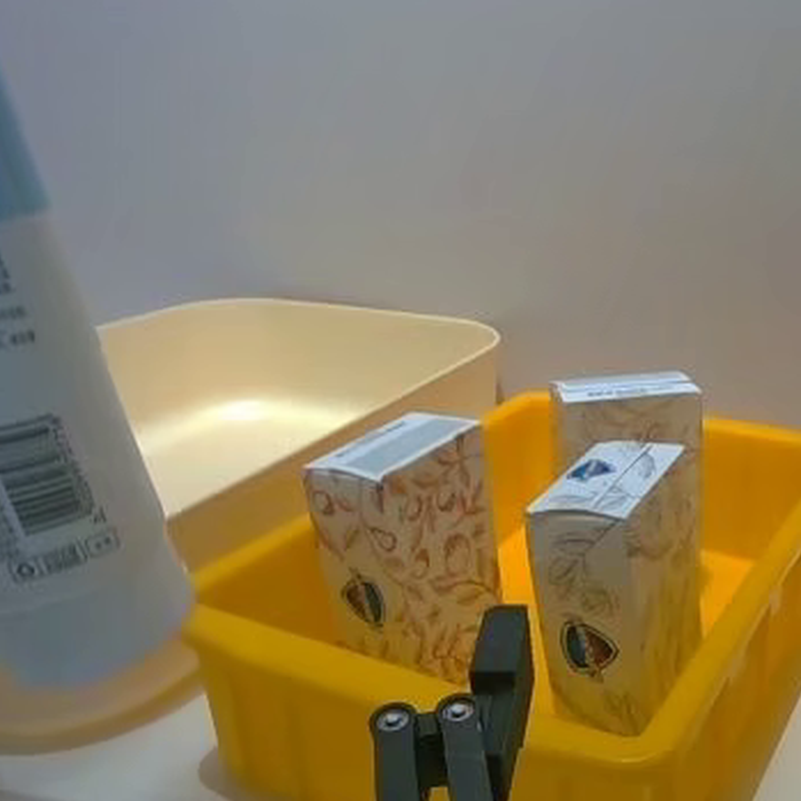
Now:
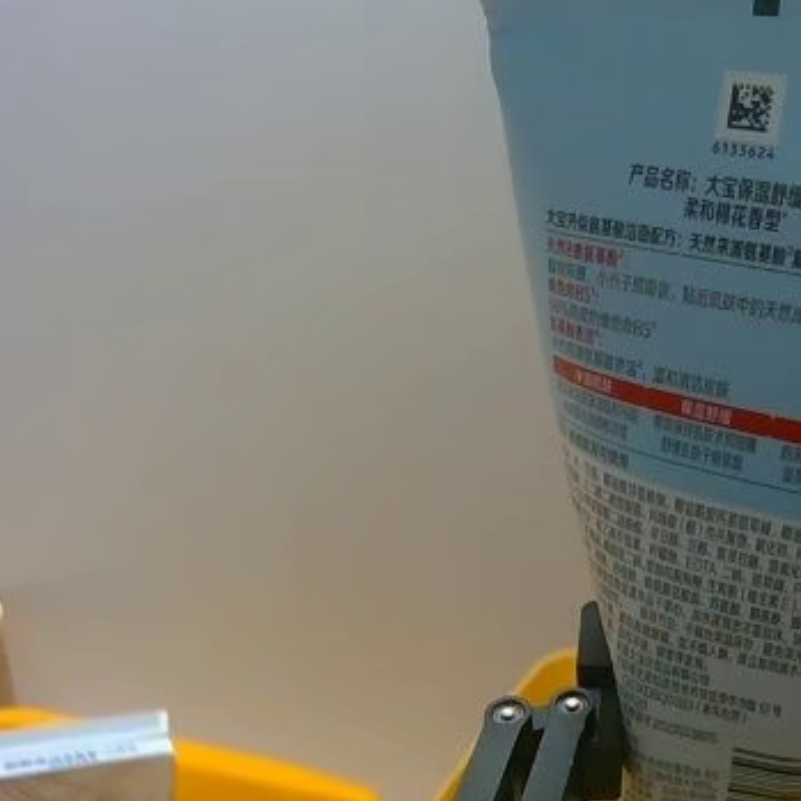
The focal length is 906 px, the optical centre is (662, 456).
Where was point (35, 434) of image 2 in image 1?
[509, 183]
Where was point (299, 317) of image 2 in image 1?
[734, 36]
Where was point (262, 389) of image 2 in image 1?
[702, 111]
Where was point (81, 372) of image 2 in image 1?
[543, 121]
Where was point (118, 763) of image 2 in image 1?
[663, 396]
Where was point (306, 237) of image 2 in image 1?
out of view
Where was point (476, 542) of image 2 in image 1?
out of view
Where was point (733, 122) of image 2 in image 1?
out of view
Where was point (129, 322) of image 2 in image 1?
[582, 67]
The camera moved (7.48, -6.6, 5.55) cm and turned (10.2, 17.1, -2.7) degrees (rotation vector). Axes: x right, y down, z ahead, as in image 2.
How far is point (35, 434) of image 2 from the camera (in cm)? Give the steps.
Match in image 1: (509, 183)
Lens distortion: too large to triangulate
Estimated depth: about 45.4 cm
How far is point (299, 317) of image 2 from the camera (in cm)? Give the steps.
Match in image 1: (734, 36)
Lens distortion: small
With the camera's turn undone = (734, 36) rotated by (-10.2, -17.1, 2.7) degrees = (479, 212)
Shift in x = 479 - 299 = 180 px
Pixels from centre = 479 - 662 = -183 px
Depth = (focal length * move right - pixels from centre * move ahead) / shift = (906 * 7.48 - (-183) * 5.55) / 180 = (6776.88 - (-1015.65)) / 180 = 7792.53 / 180 = 43.3 cm
